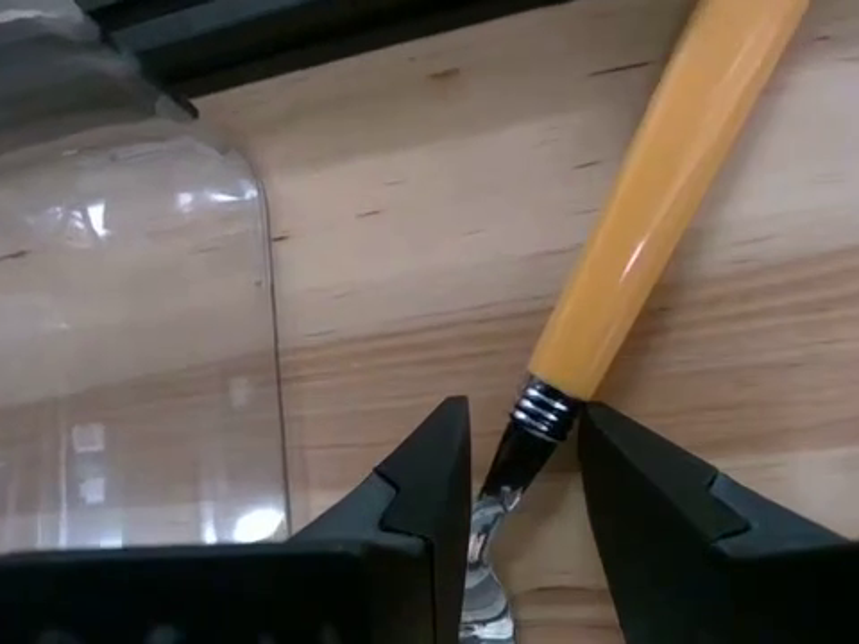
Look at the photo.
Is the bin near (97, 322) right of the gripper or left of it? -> Left
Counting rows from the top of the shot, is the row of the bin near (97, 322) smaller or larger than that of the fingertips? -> Smaller
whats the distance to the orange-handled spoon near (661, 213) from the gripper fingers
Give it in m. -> 0.043 metres
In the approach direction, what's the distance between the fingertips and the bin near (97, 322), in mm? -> 36 millimetres
